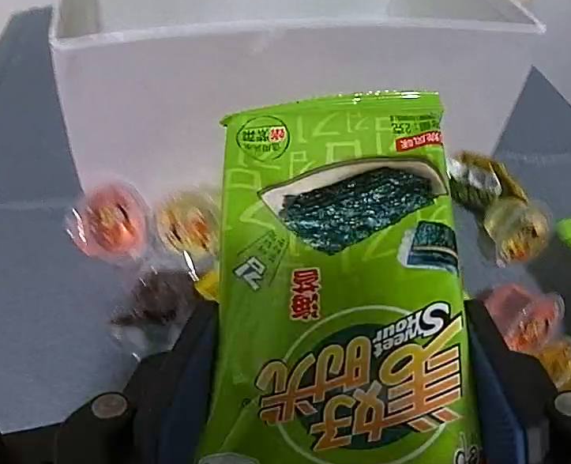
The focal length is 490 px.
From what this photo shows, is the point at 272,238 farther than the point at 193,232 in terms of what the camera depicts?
No

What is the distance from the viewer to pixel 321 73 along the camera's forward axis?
236mm

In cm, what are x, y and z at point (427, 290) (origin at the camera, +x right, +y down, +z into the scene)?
(3.1, 1.3, 10.5)

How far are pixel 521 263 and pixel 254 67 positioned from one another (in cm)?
20.4

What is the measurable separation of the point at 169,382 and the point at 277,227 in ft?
0.161

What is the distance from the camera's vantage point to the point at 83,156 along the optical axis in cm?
23.6

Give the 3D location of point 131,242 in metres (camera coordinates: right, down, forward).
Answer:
(-0.082, 0.007, 0.251)

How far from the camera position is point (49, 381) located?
0.213 m

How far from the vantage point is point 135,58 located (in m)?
0.202

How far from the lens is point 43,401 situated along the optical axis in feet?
0.676

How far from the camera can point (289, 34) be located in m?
0.214

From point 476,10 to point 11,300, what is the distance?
36.2 centimetres

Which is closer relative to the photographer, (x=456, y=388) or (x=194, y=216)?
(x=456, y=388)

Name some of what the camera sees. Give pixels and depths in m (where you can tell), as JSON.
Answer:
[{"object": "green seaweed packet", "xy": [343, 333], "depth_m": 0.105}, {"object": "white open box", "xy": [288, 16]}]

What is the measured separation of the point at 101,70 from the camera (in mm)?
201

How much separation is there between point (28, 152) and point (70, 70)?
0.142 meters

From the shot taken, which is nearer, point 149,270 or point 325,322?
point 325,322

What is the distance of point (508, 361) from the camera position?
0.088 metres
